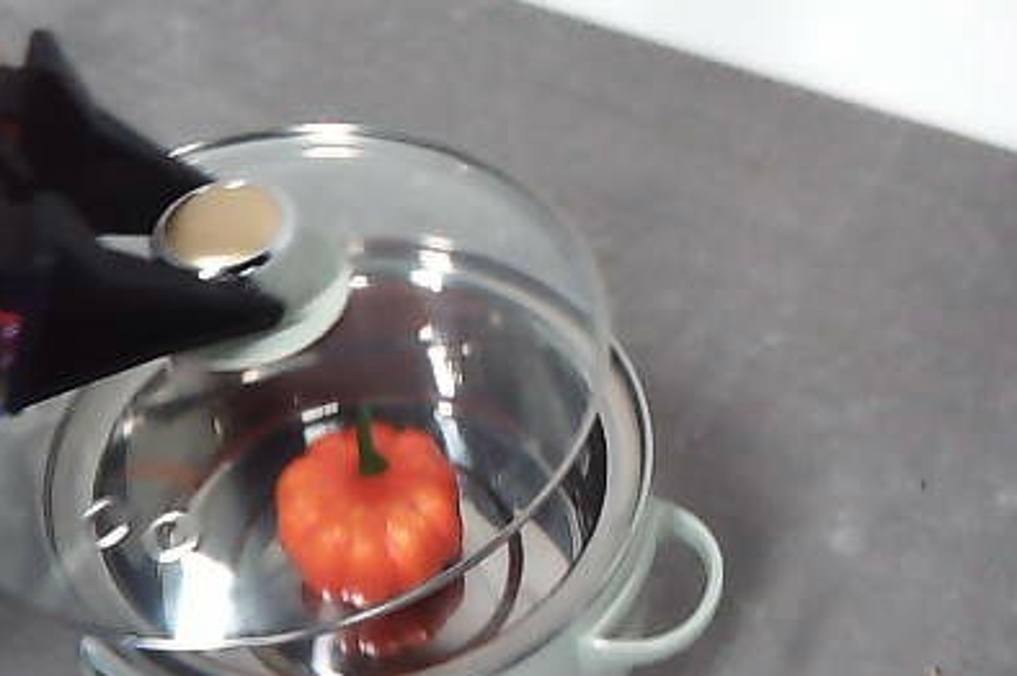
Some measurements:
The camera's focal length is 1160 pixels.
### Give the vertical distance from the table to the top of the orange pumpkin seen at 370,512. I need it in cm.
11.6 cm

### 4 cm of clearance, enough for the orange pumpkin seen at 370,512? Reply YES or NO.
NO

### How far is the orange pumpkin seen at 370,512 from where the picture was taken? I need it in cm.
46.7 cm

